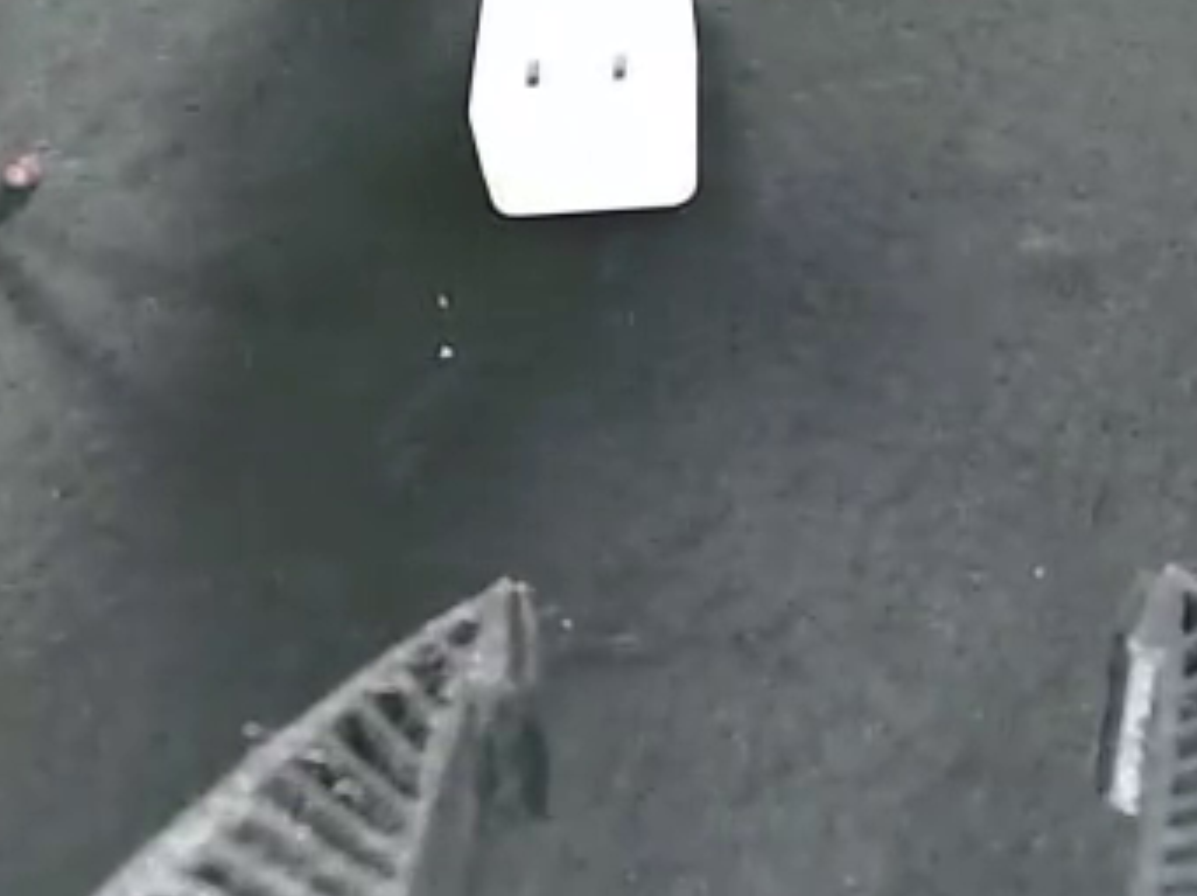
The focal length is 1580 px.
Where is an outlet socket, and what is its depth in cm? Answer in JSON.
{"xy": [586, 54], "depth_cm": 21.9}
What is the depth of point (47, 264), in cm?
23.3
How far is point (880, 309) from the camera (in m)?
0.217
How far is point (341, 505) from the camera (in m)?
0.208
